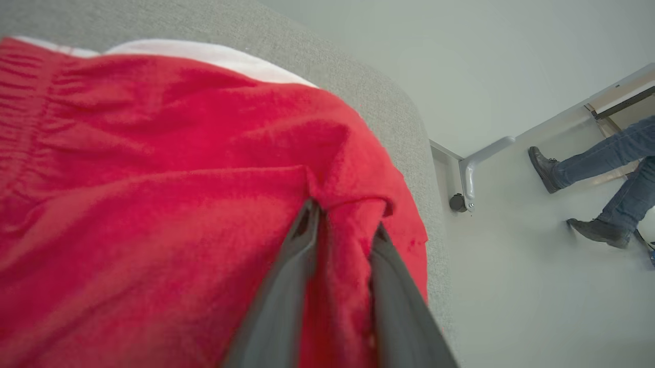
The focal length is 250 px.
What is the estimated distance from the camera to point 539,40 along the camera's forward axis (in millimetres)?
570

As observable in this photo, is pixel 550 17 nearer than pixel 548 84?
Yes

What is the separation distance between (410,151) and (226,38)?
0.715ft

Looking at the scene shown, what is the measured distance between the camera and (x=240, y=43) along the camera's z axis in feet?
0.703

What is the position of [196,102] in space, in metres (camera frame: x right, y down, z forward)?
(-0.069, -0.043, 0.133)

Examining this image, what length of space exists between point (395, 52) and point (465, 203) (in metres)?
0.493

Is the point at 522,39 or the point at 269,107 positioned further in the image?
the point at 522,39

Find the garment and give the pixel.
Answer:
[153,178]

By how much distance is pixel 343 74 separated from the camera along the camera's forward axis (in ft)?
0.936

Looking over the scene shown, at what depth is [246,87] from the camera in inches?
5.48

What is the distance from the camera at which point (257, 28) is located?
236mm

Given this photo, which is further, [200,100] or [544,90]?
[544,90]

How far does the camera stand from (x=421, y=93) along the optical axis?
0.732 m

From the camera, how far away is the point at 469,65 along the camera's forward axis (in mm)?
644

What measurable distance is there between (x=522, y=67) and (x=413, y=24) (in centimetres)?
31.3

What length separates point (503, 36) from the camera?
572 mm

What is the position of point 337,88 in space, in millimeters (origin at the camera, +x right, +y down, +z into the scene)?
(12, -100, 264)

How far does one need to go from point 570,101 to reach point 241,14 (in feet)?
2.953
